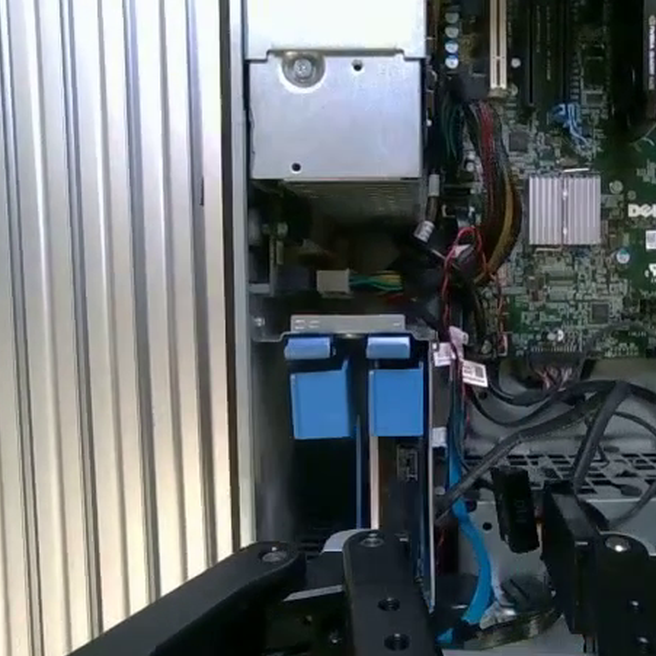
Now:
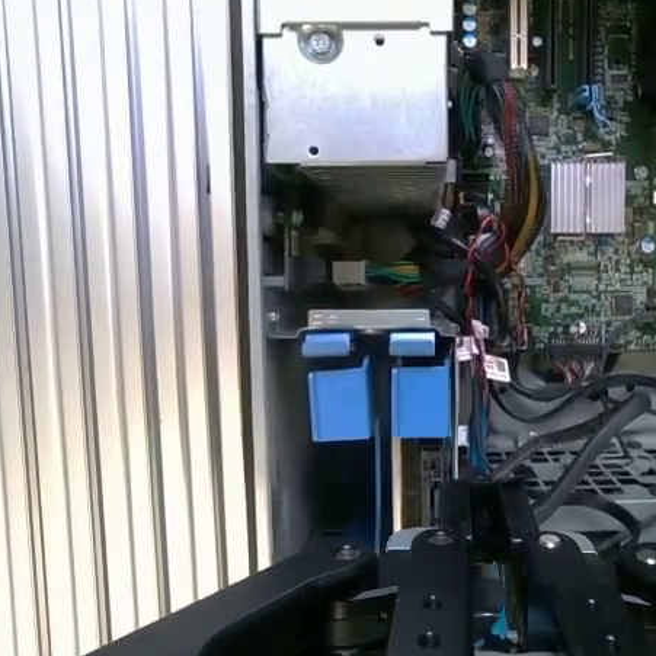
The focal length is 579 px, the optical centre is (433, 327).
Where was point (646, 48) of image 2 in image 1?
[619, 70]
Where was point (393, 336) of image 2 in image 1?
[370, 340]
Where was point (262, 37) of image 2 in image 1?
[249, 62]
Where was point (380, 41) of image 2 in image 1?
[358, 66]
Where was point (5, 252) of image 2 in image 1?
[5, 260]
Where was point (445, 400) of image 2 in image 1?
[420, 400]
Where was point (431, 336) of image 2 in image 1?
[406, 340]
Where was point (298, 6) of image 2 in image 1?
[284, 31]
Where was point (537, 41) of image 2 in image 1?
[516, 62]
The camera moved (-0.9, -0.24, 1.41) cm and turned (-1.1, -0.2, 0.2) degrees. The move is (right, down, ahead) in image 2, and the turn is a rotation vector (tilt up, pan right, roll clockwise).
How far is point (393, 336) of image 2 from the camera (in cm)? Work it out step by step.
Match in image 1: (370, 340)
Lens distortion: small
Without the rotation = (370, 340) rotated by (1.1, 0.2, -0.2) degrees = (372, 329)
Parallax in x = 372 − 393 = -21 px
Pixels from centre = 372 − 433 = -61 px
Depth = (focal length × move right − pixels from centre × move ahead) / parallax = (579 × (-0.9) − (-61) × 1.41) / (-21) = (-521.1 − (-86.01)) / (-21) = -435.09 / (-21) = 20.7 cm
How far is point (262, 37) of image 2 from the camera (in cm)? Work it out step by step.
Match in image 1: (249, 62)
Lens distortion: small
Without the rotation = (249, 62) rotated by (1.1, 0.2, -0.2) degrees = (249, 49)
Parallax in x = 249 − 262 = -13 px
Pixels from centre = 249 − 433 = -184 px
Depth = (focal length × move right − pixels from centre × move ahead) / parallax = (579 × (-0.9) − (-184) × 1.41) / (-13) = (-521.1 − (-259.44)) / (-13) = -261.66 / (-13) = 20.1 cm
